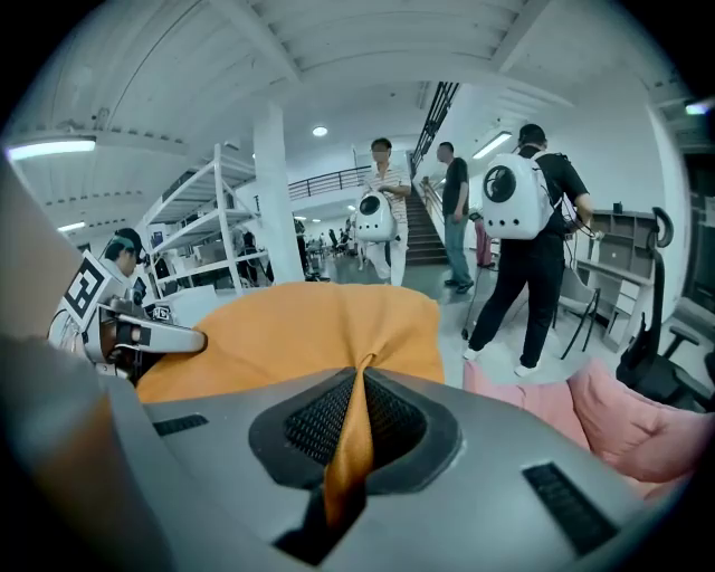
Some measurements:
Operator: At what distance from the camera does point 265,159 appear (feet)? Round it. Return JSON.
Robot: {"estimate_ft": 4}
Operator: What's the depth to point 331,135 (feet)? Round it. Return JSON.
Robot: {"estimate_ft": 17}
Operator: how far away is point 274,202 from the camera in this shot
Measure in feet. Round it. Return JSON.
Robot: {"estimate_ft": 5}
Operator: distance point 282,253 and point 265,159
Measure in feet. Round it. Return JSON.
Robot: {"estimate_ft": 3}
